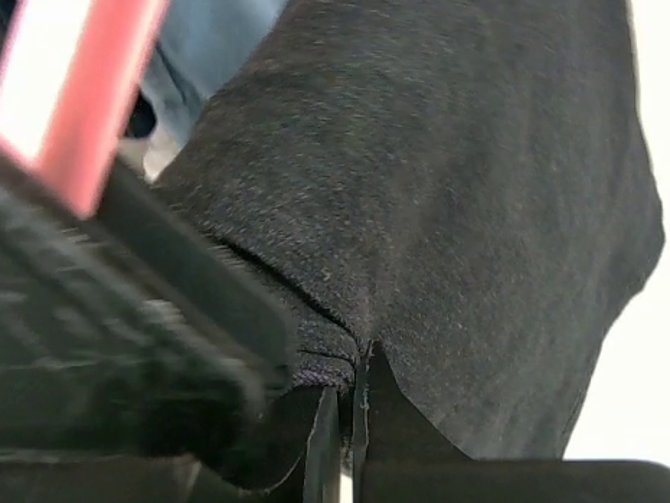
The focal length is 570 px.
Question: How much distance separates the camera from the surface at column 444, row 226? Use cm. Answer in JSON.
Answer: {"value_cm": 13.7}

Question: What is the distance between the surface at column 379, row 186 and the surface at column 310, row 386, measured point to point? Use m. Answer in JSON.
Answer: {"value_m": 0.046}

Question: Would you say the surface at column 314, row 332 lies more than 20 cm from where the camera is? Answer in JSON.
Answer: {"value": false}

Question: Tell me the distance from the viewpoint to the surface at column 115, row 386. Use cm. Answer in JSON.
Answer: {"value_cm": 5.5}

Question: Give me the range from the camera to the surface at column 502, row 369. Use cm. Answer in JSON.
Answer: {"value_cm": 16.5}

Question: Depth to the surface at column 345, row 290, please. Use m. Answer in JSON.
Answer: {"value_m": 0.114}

